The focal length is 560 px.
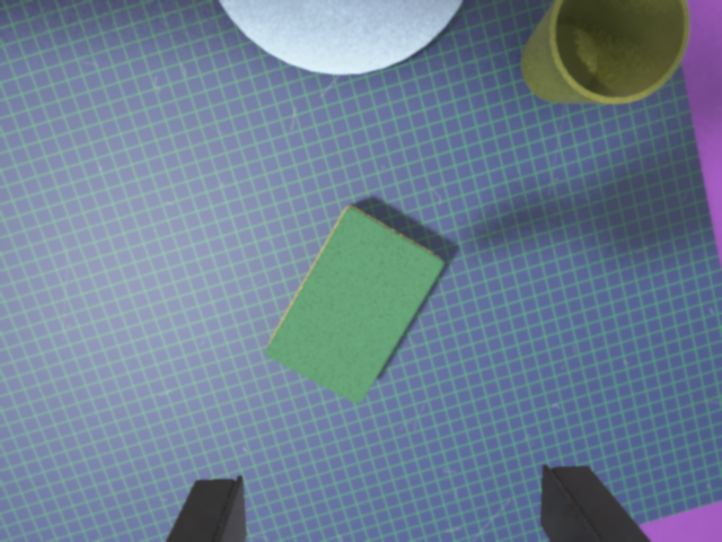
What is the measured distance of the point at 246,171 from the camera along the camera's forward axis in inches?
14.60

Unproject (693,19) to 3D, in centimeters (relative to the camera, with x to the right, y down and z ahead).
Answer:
(60.0, -45.3, 102.0)

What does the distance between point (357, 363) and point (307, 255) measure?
0.080 metres

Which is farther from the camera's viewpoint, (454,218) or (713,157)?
(713,157)

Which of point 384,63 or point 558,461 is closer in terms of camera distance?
point 384,63

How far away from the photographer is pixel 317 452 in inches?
15.87

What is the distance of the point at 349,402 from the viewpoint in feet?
1.307

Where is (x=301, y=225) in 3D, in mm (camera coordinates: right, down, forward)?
(-40, -31, 378)

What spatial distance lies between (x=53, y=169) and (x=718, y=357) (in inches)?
18.64

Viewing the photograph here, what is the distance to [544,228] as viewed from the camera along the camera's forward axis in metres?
0.384

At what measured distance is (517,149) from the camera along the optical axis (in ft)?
1.232

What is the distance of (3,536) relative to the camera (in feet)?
1.325

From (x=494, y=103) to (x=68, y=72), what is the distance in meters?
0.274

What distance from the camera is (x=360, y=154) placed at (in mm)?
372

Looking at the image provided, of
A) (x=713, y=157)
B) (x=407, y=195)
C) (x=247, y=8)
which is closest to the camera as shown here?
(x=247, y=8)

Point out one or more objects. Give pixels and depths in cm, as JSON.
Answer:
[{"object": "cup", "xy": [605, 50], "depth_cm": 35.5}, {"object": "sponge", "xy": [353, 305], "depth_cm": 35.1}]

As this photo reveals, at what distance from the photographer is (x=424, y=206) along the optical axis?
1.243ft

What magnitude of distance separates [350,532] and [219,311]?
189 mm
